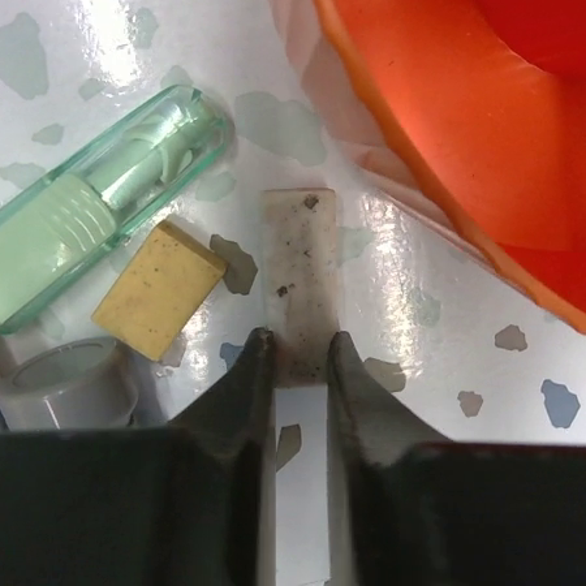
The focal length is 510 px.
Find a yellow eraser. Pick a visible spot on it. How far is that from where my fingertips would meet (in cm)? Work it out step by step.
Where the fingertips would meet: pixel (302, 343), depth ≈ 14.9 cm
Yellow eraser: pixel (164, 283), depth ≈ 13.5 cm
Ahead = object depth − fingertip depth = 13.5 − 14.9 = -1.4 cm
Right of the fingertips ≈ -3.6 cm
Down from the fingertips ≈ -1.7 cm
Distance = √(ahead² + right² + down²) = √((-1.4)² + (-3.6)² + (-1.7)²) = 4.2 cm
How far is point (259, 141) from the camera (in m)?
0.14
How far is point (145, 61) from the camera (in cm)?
13.2
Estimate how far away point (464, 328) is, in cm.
15.7
